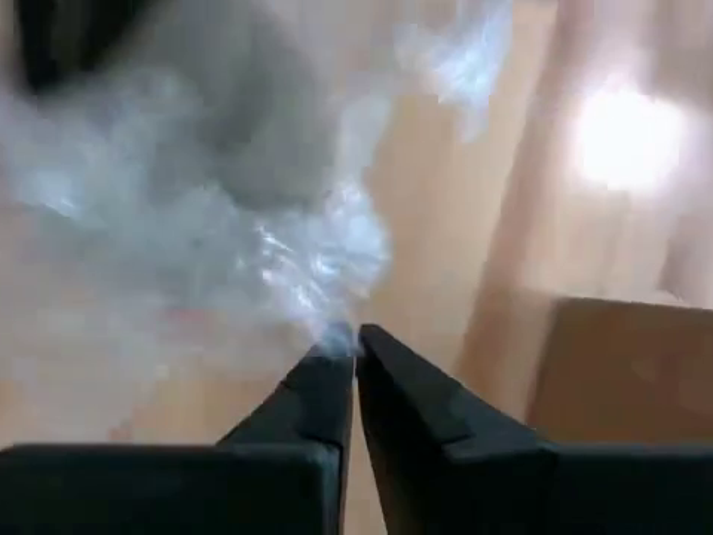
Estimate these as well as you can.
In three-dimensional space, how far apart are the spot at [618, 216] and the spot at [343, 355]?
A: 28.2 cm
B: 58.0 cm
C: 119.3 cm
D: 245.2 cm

A

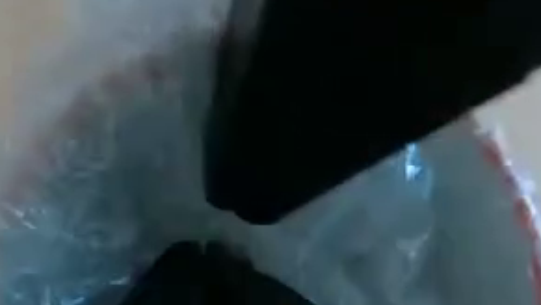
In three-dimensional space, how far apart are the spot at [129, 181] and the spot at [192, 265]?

2.2 cm

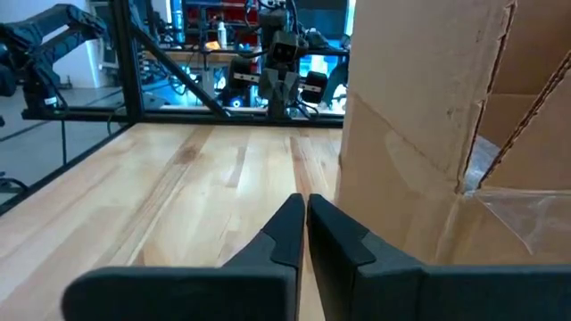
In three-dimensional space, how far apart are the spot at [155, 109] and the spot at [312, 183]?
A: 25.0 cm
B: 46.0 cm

B

